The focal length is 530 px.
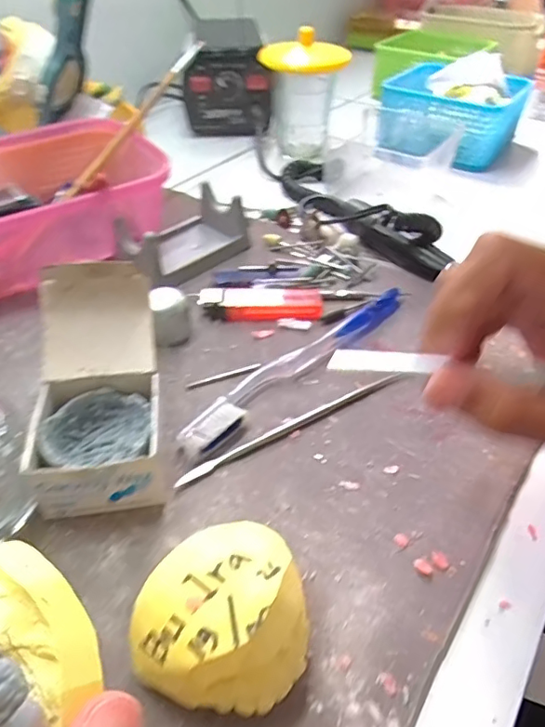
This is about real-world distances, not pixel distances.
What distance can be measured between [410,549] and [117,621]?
125 millimetres

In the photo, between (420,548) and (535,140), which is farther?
(535,140)

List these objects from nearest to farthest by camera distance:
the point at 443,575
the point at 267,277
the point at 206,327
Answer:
the point at 443,575 < the point at 206,327 < the point at 267,277

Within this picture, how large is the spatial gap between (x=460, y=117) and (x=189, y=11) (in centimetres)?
38.8

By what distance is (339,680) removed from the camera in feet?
0.63

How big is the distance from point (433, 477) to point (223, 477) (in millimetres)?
103

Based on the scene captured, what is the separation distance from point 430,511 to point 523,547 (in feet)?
0.14

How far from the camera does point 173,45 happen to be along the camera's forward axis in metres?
0.67

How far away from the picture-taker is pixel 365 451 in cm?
27.2

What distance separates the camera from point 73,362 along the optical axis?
257 millimetres

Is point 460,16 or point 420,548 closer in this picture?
point 420,548

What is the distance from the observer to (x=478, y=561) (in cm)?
22.6

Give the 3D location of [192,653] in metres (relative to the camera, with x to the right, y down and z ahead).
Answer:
(-0.026, 0.093, 0.170)

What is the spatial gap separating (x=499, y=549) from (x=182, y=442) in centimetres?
15.4

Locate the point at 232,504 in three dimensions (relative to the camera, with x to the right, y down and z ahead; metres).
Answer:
(-0.019, 0.066, 0.245)

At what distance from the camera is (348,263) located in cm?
39.0

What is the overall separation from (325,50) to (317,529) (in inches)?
18.92

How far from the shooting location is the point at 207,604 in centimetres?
17.9

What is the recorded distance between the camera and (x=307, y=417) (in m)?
0.28

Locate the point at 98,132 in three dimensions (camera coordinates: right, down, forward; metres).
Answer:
(-0.139, -0.184, 0.420)

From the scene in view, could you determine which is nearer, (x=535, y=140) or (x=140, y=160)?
(x=140, y=160)

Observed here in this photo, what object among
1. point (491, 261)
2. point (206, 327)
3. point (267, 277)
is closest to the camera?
point (491, 261)

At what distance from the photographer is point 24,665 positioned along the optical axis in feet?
0.35
